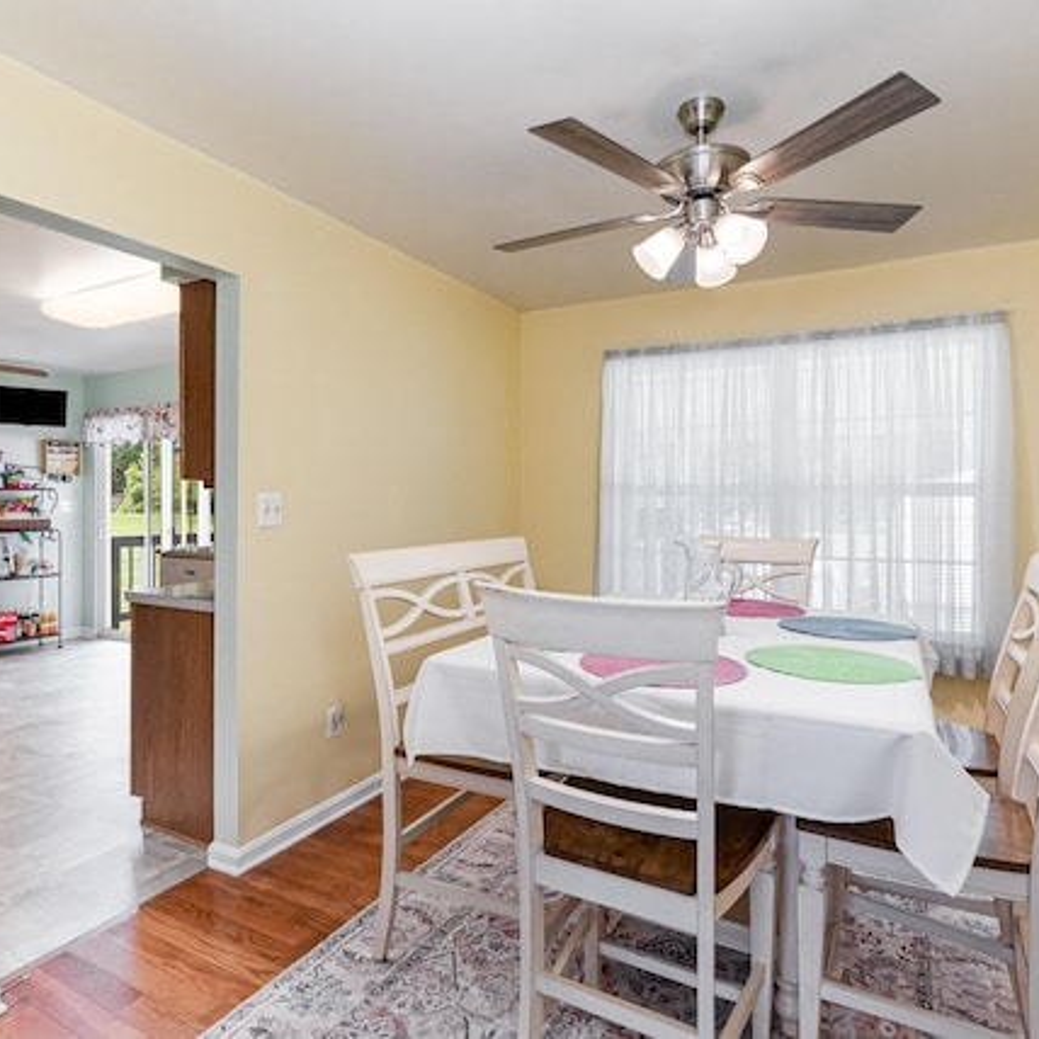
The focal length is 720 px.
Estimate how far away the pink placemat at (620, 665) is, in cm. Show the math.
Opposite edges: (583, 670), (747, 671)
Physical size ≈ 36.4 cm
Size in pixels = √((747 − 583)² + (671 − 670)²) = 164 px
Depth = focal length × physical size / size in pixels = 720 × 36.4 / 164 = 159.8 cm
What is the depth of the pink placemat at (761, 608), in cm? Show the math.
Opposite edges: (726, 608), (805, 610)
Physical size ≈ 26.1 cm
Size in pixels = √((805 − 726)² + (610 − 608)²) = 79 px
Depth = focal length × physical size / size in pixels = 720 × 26.1 / 79 = 237.9 cm
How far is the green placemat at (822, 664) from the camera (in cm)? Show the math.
Opposite edges: (746, 658), (919, 670)
Physical size ≈ 39.7 cm
Size in pixels = √((919 − 746)² + (670 − 658)²) = 173 px
Depth = focal length × physical size / size in pixels = 720 × 39.7 / 173 = 165.2 cm
